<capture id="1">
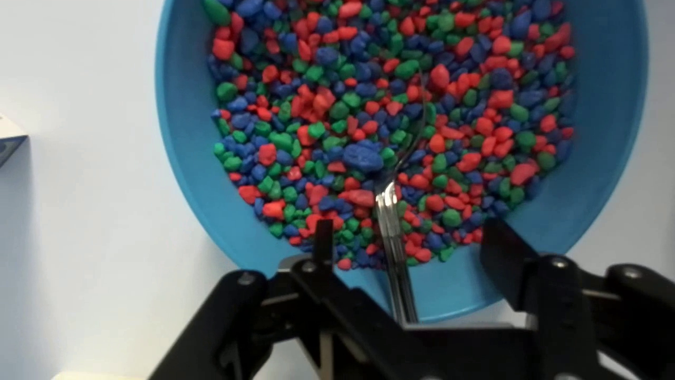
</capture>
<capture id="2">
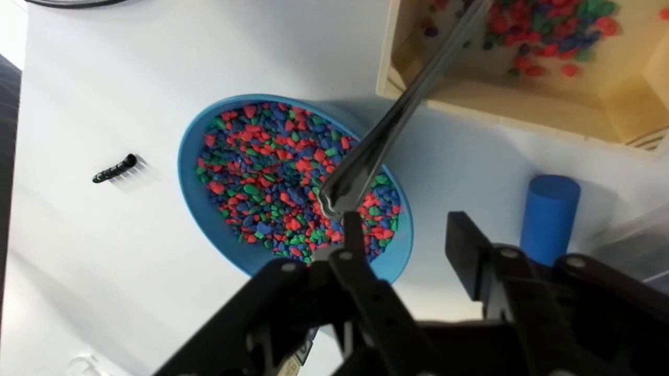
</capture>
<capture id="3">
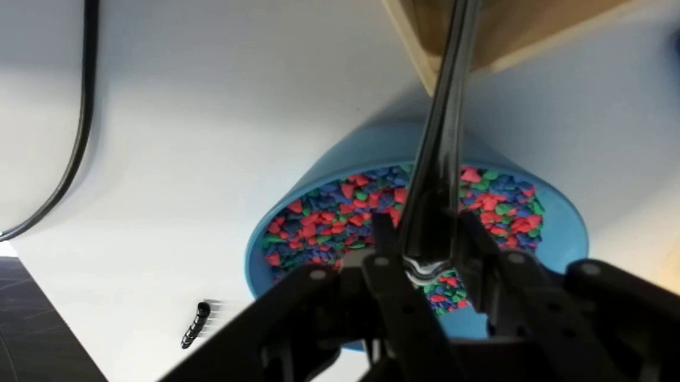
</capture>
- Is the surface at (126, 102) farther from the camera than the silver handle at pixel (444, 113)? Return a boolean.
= True
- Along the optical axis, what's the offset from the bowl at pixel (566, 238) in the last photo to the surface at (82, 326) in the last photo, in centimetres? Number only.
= 19.5
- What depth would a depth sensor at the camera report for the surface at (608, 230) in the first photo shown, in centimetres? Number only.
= 23.0
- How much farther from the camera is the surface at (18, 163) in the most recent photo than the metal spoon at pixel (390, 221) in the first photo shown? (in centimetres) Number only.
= 9.7
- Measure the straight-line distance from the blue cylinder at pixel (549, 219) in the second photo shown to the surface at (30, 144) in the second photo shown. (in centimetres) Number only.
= 53.2
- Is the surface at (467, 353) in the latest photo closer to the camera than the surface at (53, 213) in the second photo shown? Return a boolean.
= True
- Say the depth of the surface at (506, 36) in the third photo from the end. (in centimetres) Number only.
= 16.0
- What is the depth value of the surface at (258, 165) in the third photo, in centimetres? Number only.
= 26.8
